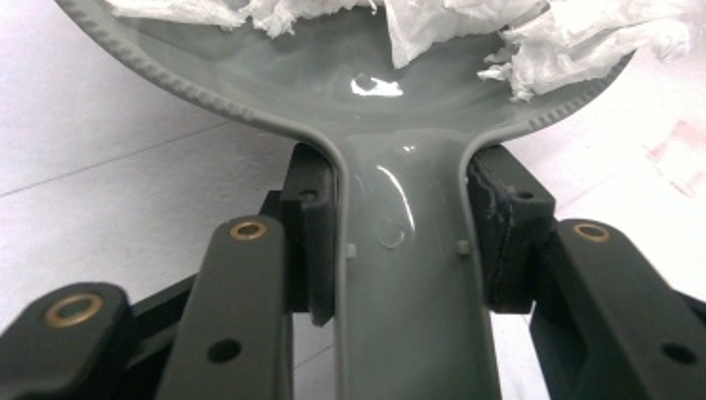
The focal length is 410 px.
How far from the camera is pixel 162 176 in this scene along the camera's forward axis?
0.487ft

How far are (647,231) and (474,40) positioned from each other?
0.13 m

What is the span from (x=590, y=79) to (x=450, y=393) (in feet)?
0.28

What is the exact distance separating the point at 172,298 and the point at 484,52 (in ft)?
0.33

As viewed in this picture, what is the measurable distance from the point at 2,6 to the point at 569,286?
21.3cm

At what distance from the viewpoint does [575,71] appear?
0.10 metres

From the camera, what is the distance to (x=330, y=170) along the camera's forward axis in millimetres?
90

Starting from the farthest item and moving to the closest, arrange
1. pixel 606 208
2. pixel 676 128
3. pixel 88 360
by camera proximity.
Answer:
1. pixel 676 128
2. pixel 606 208
3. pixel 88 360

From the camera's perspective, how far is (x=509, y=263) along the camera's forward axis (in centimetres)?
7.7

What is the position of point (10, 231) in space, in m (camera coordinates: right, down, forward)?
(-0.107, 0.010, 0.132)

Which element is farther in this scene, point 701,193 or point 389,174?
point 701,193

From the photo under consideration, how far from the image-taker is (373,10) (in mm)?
112

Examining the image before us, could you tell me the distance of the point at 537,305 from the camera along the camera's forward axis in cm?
7.7

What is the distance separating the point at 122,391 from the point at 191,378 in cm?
1.7

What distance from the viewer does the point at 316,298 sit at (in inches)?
3.15

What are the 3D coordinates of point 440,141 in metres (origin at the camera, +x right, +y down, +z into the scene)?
(0.020, -0.013, 0.094)

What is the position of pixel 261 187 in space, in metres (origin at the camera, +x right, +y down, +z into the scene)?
(-0.033, -0.004, 0.154)

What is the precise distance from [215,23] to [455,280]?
0.09 meters

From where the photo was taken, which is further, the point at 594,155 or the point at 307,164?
the point at 594,155

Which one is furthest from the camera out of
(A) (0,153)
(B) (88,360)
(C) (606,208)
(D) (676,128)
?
(D) (676,128)

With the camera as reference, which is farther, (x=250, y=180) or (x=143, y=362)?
(x=250, y=180)

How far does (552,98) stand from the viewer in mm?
103

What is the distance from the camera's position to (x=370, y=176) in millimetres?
92
